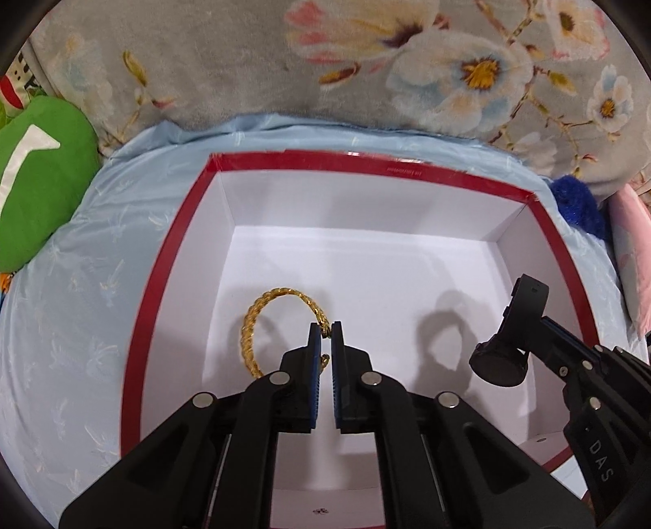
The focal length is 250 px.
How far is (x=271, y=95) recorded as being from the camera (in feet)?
0.945

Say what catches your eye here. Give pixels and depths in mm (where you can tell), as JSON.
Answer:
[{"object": "box", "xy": [171, 260], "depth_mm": 134}, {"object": "gold bangle", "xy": [260, 325]}, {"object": "blue sheet", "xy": [81, 325]}]

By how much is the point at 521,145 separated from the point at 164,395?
0.587 metres

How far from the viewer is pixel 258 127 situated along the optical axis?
0.330 metres

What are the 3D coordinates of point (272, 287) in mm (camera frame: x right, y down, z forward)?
(-46, 20, 215)

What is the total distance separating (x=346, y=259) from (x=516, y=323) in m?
0.159

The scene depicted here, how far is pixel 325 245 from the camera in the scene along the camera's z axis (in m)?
0.243

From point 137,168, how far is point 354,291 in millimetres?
359

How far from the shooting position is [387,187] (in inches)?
8.16

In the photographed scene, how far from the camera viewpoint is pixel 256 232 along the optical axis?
0.245 metres

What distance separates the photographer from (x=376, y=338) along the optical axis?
0.195 meters

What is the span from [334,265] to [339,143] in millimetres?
202

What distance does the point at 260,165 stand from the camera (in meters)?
0.189

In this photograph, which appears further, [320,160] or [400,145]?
[400,145]

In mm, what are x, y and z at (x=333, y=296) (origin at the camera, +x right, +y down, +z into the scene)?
(7, 27, 214)

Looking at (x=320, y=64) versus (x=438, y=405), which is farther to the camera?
(x=320, y=64)

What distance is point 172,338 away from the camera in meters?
0.131

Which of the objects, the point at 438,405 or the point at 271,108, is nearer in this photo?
the point at 438,405
